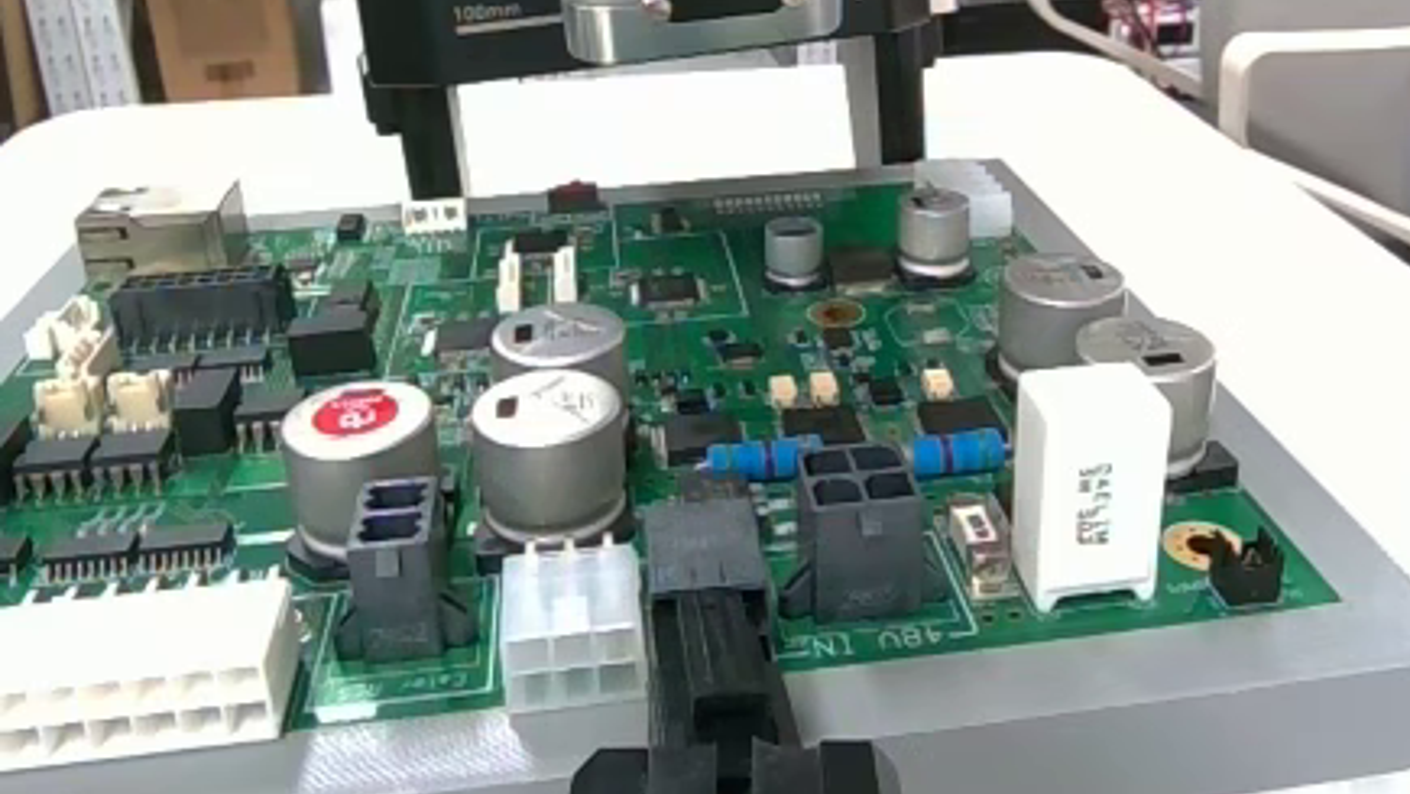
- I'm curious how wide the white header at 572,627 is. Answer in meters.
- 0.015 m
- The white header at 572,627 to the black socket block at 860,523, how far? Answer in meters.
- 0.035 m
